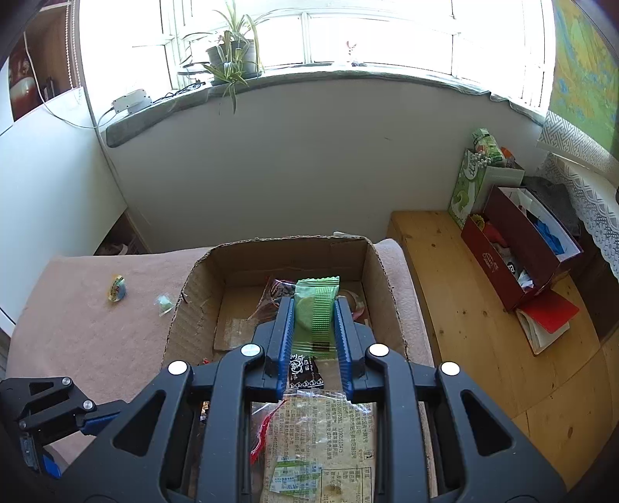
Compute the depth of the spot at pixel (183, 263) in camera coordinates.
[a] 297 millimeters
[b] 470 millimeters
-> [a]
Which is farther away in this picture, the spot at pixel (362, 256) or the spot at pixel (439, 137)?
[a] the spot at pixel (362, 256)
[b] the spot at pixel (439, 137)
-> [b]
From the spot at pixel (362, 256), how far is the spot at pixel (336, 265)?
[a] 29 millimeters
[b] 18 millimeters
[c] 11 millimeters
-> [a]
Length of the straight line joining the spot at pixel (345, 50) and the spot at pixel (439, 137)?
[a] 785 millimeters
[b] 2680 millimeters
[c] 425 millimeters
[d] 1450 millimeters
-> [a]
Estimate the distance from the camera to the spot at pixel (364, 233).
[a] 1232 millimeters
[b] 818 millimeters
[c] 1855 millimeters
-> [b]
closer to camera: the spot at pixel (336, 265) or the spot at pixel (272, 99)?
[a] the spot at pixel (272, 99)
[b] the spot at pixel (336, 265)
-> [b]
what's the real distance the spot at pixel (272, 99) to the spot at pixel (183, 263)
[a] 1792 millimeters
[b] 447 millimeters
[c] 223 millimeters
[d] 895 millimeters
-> [b]
